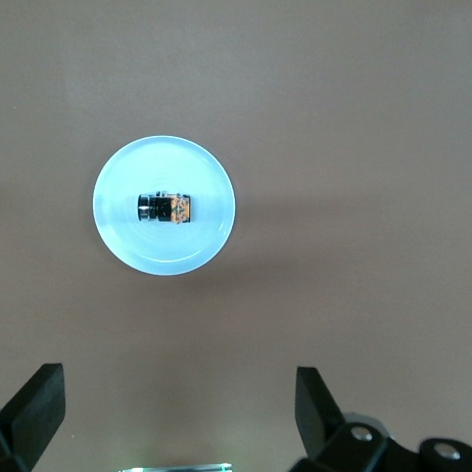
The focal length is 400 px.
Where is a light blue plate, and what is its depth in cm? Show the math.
Position in the image: (158, 163)
Edge pixels: (93, 205), (234, 205)
Size in the image = 234 - 93 = 141 px
True size ≈ 18.4 cm
Depth = focal length × true size / size in the image = 400 × 18.4 / 141 = 52.2 cm
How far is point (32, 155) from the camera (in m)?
0.51
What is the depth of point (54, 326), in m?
0.57
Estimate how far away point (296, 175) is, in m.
0.53
